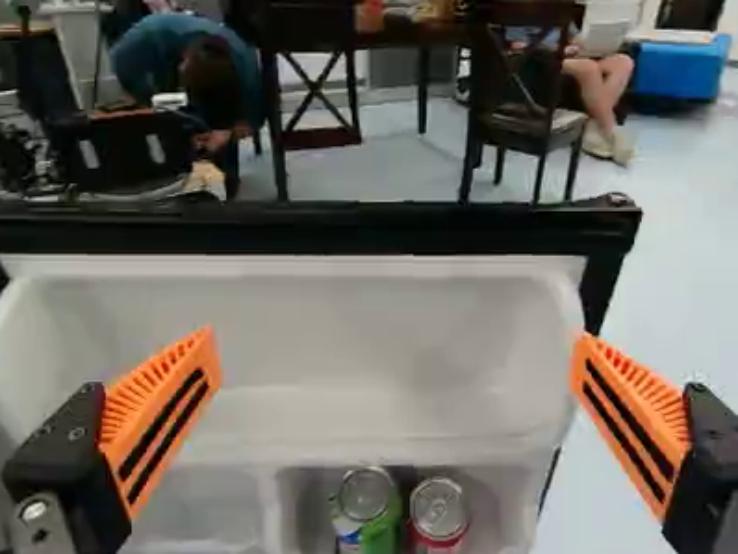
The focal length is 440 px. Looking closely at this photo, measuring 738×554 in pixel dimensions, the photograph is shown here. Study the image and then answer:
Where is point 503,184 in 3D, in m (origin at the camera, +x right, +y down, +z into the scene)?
(0.714, -0.491, 2.268)

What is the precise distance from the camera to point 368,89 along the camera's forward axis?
3.69m

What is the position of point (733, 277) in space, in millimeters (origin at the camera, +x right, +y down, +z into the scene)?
(1391, 3, 1585)

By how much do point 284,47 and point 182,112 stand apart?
2.437 feet

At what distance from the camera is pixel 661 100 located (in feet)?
11.94

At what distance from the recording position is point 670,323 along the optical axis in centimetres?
139.1

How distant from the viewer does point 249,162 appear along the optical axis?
2.60m

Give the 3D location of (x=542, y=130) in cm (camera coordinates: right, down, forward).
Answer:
(67.4, -56.8, 163.4)

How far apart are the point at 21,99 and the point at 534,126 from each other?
2.16 meters

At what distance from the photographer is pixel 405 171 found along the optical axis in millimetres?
2458

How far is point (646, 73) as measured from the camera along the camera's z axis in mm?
3265

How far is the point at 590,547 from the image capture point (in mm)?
885

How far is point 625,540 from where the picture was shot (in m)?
0.89

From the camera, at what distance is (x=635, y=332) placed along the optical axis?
1.36m

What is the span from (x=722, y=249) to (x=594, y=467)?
4.329 feet
